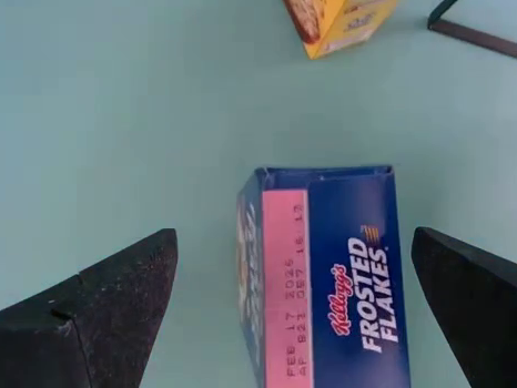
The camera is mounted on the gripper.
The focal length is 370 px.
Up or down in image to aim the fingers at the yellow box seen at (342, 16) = Up
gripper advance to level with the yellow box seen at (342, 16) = 11.5 centimetres
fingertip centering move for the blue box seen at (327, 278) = Right: 0.2 centimetres, down: 0.2 centimetres
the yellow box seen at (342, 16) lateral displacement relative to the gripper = Right: 2.1 centimetres
